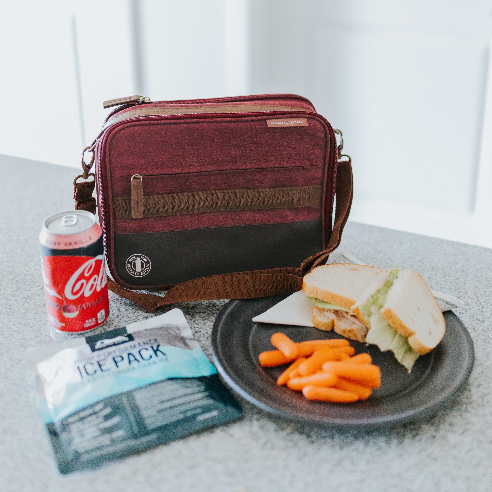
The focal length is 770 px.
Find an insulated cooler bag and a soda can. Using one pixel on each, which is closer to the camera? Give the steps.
Insulated cooler bag: at (215, 195), depth ≈ 85.7 cm
Soda can: at (73, 271), depth ≈ 72.3 cm
Compare the depths: 72.3 < 85.7
Closer to the camera: soda can
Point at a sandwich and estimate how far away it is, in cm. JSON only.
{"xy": [376, 307], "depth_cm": 72.0}
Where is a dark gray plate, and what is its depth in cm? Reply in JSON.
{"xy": [367, 414], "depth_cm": 64.0}
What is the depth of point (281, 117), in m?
0.85
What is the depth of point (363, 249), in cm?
99.1
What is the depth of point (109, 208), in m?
0.83
